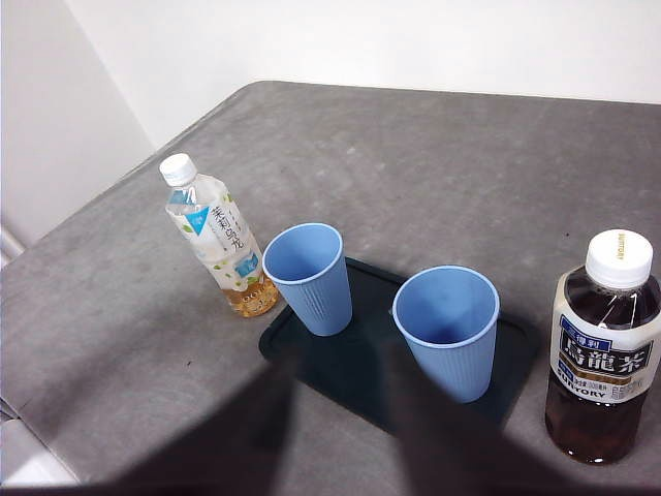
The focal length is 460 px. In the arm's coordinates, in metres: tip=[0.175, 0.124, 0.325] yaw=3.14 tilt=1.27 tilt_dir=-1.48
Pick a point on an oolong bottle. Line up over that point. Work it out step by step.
Oolong bottle: pixel (604, 351)
Spot straight below the gripper: below the image
Gap right in the image ~ 0.107 m
Gap up in the image ~ 0.082 m
Image right, in the arm's axes = (cos(yaw), sin(yaw)) = (cos(3.14), sin(3.14)) = (-1.000, 0.002)
Image up, in the arm's axes = (-sin(yaw), cos(yaw)) = (-0.002, -1.000)
Move = gap right * image right + gap up * image up = 0.107 * (-1.000, 0.002) + 0.082 * (-0.002, -1.000) = (-0.107, -0.082) m
Target = tip + move = (0.175, 0.124) + (-0.107, -0.082) = (0.068, 0.042) m
Length of the move = sqrt((-0.107)**2 + (-0.082)**2) = 0.135 m
Lined up before moving (within 0.02 m)? 0.135 >= 0.02, so no
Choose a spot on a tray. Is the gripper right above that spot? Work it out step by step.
Tray: pixel (516, 341)
Spot straight below the gripper: below the image
Gap right in the image ~ 0.092 m
Gap up in the image ~ 0.214 m
Image right, in the arm's axes = (cos(yaw), sin(yaw)) = (cos(3.14), sin(3.14)) = (-1.000, 0.002)
Image up, in the arm's axes = (-sin(yaw), cos(yaw)) = (-0.002, -1.000)
Move = gap right * image right + gap up * image up = 0.092 * (-1.000, 0.002) + 0.214 * (-0.002, -1.000) = (-0.092, -0.214) m
Target = tip + move = (0.175, 0.124) + (-0.092, -0.214) = (0.083, -0.090) m
Length of the move = sqrt((-0.092)**2 + (-0.214)**2) = 0.233 m
Lined up (within 0.02 m)? 0.233 >= 0.02, so no
